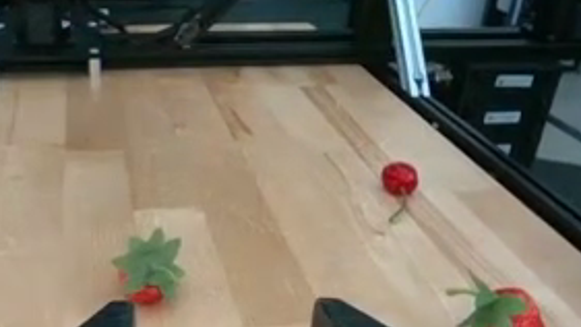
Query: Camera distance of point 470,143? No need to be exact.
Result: 61 centimetres
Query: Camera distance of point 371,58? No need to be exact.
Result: 79 centimetres
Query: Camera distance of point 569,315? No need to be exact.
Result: 40 centimetres
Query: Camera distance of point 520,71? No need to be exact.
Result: 85 centimetres
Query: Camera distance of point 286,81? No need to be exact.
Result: 72 centimetres
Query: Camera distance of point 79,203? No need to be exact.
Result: 45 centimetres
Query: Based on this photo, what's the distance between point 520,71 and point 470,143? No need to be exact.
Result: 28 centimetres
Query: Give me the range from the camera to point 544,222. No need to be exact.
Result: 50 centimetres
